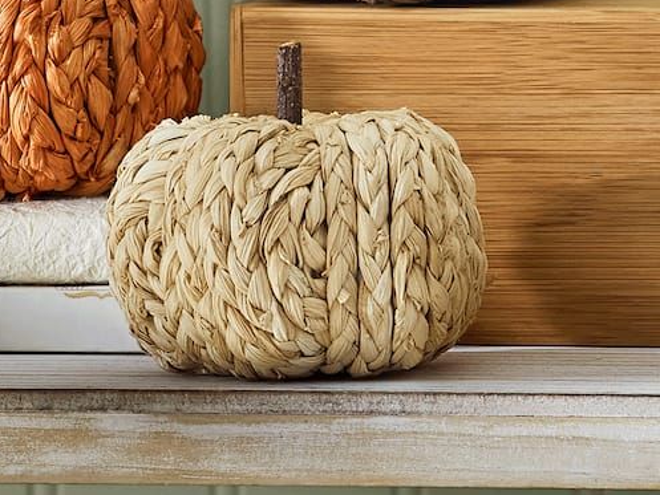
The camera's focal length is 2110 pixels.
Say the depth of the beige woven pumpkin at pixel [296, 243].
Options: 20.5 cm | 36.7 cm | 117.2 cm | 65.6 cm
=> 65.6 cm
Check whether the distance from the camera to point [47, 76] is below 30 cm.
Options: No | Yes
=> No
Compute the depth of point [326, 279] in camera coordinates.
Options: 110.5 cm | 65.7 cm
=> 65.7 cm
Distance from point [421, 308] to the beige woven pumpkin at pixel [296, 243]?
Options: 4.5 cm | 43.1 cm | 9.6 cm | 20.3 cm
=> 4.5 cm
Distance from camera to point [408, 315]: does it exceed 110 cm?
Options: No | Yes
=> No
